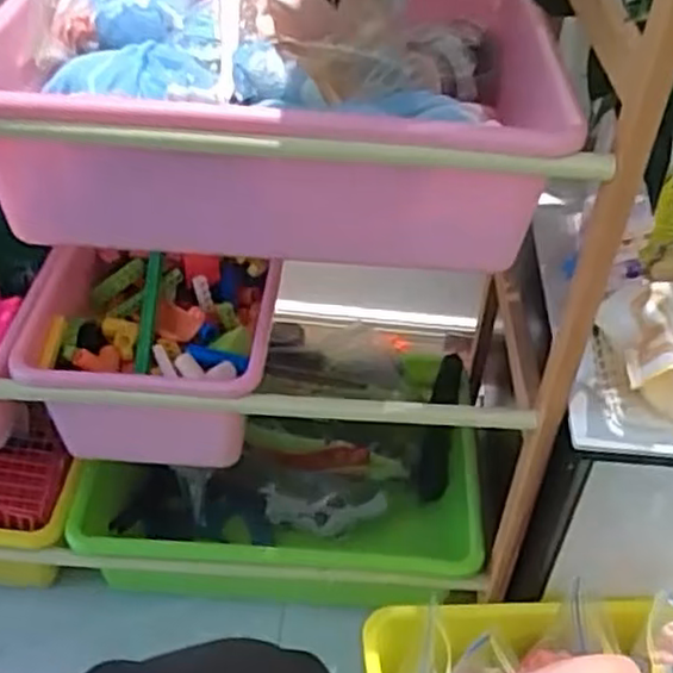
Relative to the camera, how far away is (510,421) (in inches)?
24.73

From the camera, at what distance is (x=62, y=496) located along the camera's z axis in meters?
0.77

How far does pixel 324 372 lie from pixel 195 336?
0.22 m

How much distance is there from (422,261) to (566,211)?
0.35 meters

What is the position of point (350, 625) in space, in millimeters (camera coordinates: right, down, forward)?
(14, 290, 828)

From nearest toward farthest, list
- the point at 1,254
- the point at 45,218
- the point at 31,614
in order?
the point at 45,218
the point at 1,254
the point at 31,614

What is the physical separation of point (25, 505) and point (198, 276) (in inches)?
10.07

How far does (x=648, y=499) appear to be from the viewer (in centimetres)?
74.6

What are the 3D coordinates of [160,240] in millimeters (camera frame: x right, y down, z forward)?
(-116, -63, 550)

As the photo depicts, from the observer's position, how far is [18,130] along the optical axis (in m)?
0.48

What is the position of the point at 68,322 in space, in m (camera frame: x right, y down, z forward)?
(-0.218, -0.012, 0.683)

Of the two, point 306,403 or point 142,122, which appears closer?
point 142,122

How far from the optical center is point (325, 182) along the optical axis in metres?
0.51

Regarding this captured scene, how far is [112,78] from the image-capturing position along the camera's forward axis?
1.697 ft

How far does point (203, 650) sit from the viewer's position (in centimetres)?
38.5

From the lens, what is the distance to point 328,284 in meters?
1.02

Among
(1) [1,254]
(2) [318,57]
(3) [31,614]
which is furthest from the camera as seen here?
(3) [31,614]

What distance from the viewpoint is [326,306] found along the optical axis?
1.05 meters

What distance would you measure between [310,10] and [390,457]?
19.16 inches

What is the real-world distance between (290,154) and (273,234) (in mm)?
67

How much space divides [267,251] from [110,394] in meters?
0.18

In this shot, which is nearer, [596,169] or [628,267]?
[596,169]

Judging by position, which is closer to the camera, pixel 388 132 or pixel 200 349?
pixel 388 132
